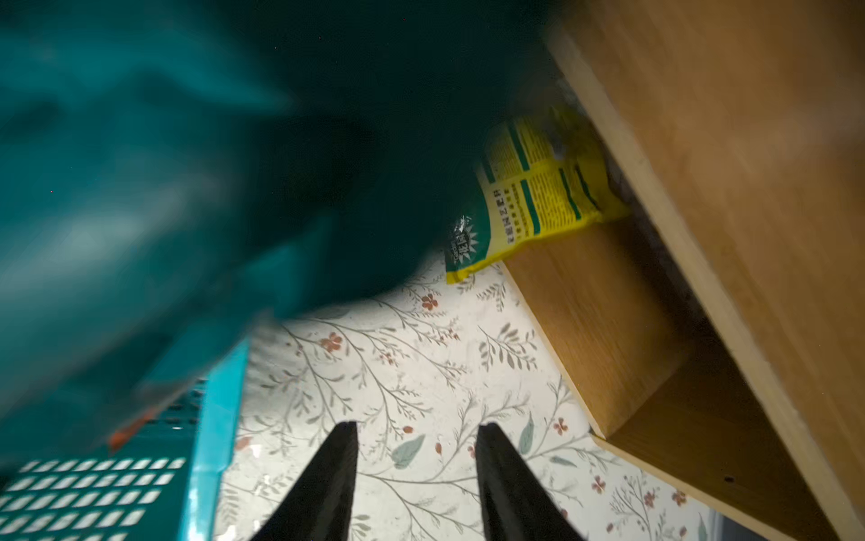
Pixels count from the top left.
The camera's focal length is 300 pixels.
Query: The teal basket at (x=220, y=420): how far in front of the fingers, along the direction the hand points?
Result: Approx. 3.6 cm.
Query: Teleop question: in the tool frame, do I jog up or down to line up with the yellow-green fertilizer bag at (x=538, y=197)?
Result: In gripper coordinates, the vertical direction toward the yellow-green fertilizer bag at (x=538, y=197) is up.
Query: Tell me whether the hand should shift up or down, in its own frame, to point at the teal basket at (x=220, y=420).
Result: In the gripper frame, pointing straight at the teal basket at (x=220, y=420) requires the gripper to move down.
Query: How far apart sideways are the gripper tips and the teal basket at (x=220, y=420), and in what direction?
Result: 9.8 cm to the left to line up with the teal basket at (x=220, y=420).
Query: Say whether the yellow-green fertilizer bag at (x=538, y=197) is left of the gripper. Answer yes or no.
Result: no
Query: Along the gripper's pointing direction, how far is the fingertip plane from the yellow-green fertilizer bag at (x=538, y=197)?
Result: Approx. 19.2 cm.
